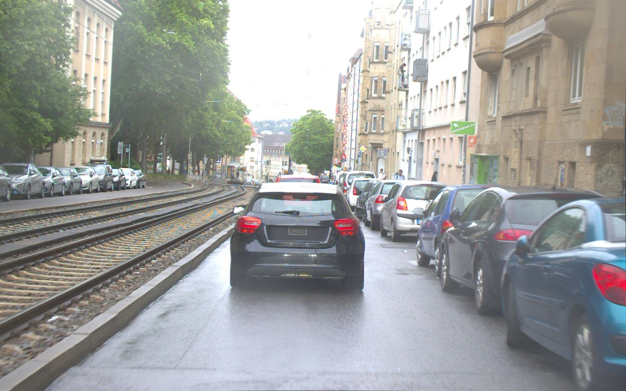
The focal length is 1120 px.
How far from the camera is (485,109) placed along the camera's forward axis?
45624mm

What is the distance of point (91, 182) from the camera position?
61.5 m

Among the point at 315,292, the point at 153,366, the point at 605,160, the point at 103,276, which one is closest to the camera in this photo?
the point at 153,366

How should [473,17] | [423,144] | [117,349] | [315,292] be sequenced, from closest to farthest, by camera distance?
[117,349], [315,292], [473,17], [423,144]

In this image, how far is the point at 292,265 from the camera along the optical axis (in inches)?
548

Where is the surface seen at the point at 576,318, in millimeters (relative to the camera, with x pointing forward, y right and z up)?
(7967, 1892, -900)

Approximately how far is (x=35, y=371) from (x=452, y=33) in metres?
50.4

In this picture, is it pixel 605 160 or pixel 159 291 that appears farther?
pixel 605 160

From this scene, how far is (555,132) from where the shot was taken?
30.7 meters

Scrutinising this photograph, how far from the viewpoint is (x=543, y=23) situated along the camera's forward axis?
109 feet

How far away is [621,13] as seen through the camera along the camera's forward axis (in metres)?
24.6

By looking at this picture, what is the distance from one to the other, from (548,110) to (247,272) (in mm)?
18520

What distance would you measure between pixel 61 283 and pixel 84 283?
0.31 m

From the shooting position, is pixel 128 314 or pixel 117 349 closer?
pixel 117 349

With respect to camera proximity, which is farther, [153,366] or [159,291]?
[159,291]

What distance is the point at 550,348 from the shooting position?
858 centimetres

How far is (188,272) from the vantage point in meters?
15.8

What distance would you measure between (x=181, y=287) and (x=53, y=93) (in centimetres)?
5068

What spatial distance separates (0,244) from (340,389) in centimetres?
1373

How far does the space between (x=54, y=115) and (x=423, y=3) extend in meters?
25.0

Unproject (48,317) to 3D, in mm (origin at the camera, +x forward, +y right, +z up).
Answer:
(11150, -2621, -1245)

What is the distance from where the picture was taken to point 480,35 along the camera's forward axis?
4566 cm

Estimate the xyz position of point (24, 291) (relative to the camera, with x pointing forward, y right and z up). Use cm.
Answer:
(1406, -361, -126)
